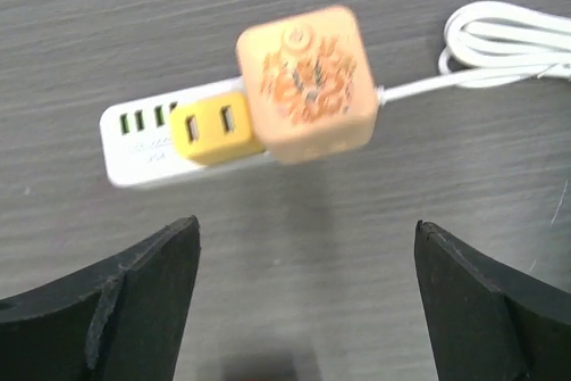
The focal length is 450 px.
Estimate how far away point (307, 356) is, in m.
0.274
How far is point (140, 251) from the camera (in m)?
0.109
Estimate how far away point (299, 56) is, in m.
0.198
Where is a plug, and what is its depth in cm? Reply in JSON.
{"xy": [211, 130], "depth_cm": 21.3}
